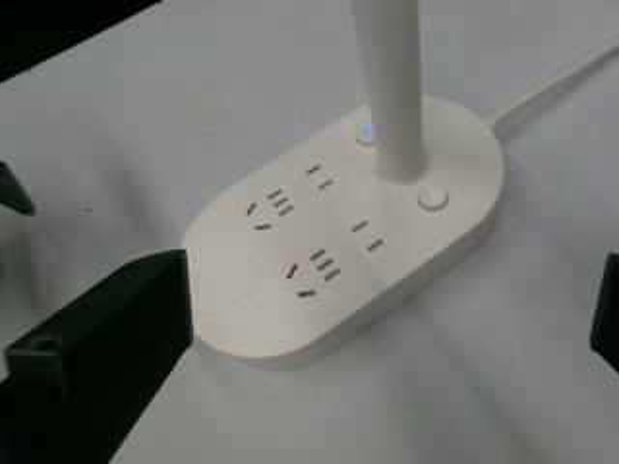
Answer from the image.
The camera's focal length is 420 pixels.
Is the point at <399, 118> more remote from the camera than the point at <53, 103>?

no

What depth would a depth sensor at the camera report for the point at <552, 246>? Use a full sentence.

From the lens, the point at <552, 246> is about 8.0 inches away.

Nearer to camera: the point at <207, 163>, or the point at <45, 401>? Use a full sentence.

Between the point at <207, 163> and the point at <45, 401>, the one closer to the camera is the point at <45, 401>.

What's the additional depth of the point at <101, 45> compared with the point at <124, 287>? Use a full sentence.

Behind the point at <124, 287>, at a greater camera distance, sits the point at <101, 45>, by 12.2 inches.

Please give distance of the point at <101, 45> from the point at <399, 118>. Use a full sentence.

Between the point at <101, 45> and the point at <399, 118>, the distance is 13.1 inches.

